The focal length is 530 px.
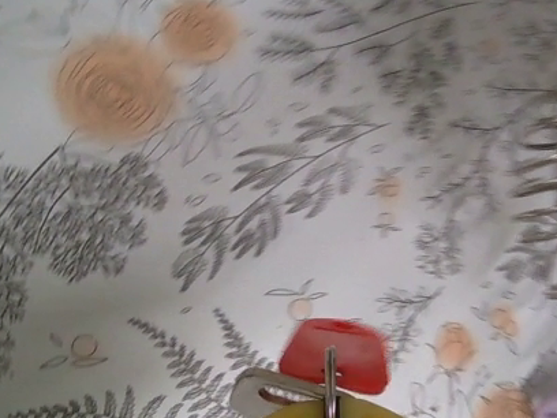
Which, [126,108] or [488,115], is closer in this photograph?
[126,108]

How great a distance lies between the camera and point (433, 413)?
196 millimetres

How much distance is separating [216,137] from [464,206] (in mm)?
109

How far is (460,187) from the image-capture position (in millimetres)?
229

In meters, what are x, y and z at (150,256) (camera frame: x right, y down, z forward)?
(-0.044, 0.016, 0.186)

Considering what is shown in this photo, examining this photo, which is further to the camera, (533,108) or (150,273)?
(533,108)

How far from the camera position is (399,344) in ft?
0.656

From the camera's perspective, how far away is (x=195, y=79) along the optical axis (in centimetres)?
21.0

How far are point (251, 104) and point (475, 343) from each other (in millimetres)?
132

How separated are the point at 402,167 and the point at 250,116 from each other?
0.219 feet

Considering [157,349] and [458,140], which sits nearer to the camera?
[157,349]

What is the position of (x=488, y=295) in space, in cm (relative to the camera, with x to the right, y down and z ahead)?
(8.8, 3.7, 21.7)

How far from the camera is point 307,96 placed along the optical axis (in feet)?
0.725

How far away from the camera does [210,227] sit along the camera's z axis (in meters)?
0.194

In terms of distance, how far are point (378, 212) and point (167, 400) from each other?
10.6 centimetres

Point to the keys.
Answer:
[341,353]

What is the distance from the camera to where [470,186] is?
230 mm

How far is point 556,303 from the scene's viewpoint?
22.5 cm
